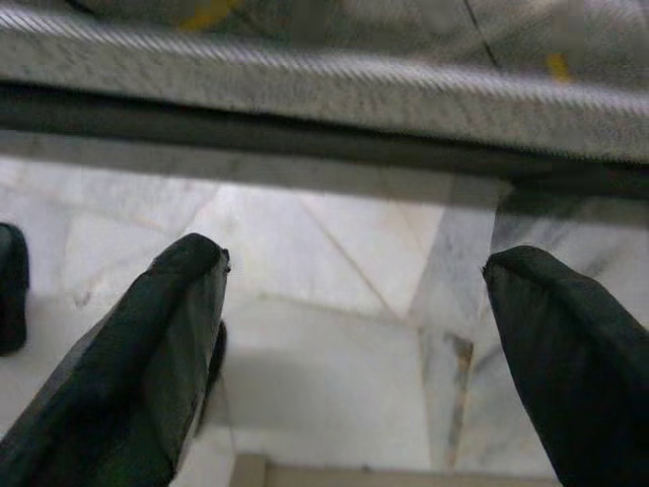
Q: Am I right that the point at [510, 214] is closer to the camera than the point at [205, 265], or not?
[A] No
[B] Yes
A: [A] No
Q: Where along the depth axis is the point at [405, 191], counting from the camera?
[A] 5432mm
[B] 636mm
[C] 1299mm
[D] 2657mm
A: [B] 636mm
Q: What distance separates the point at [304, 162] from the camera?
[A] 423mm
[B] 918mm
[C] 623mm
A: [C] 623mm
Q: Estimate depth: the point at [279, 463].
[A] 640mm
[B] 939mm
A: [A] 640mm
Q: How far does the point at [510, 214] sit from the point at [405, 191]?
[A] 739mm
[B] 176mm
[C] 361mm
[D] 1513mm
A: [B] 176mm
